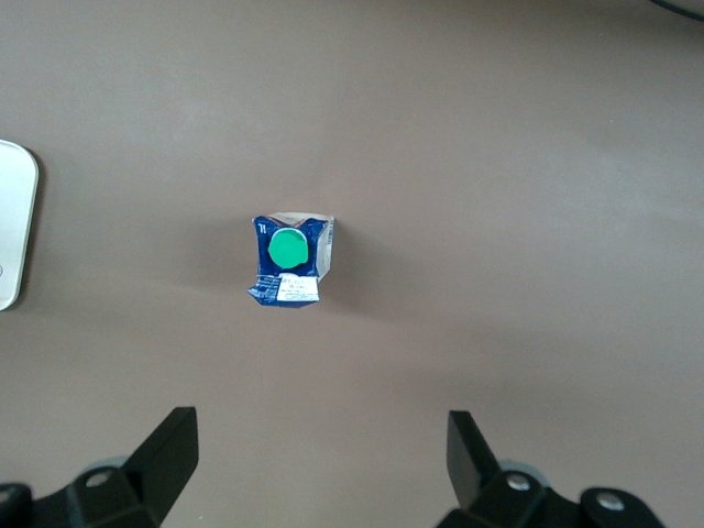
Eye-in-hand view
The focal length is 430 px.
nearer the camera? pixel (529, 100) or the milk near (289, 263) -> The milk near (289, 263), it seems.
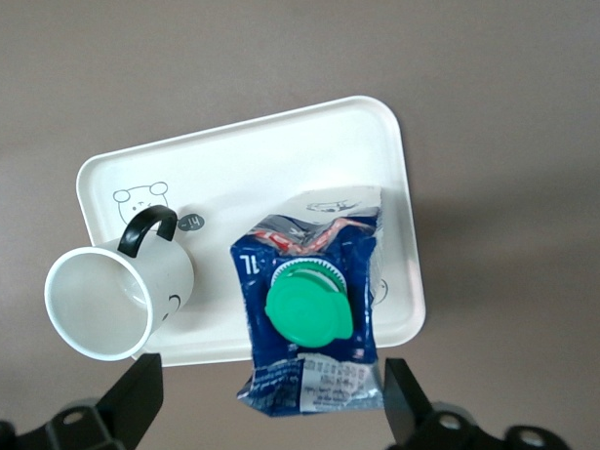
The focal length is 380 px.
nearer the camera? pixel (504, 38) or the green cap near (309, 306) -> The green cap near (309, 306), it seems.
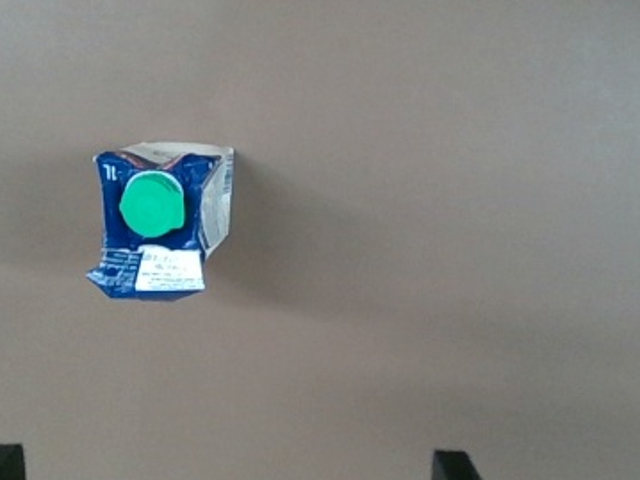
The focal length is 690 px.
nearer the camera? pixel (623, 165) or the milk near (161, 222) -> The milk near (161, 222), it seems.
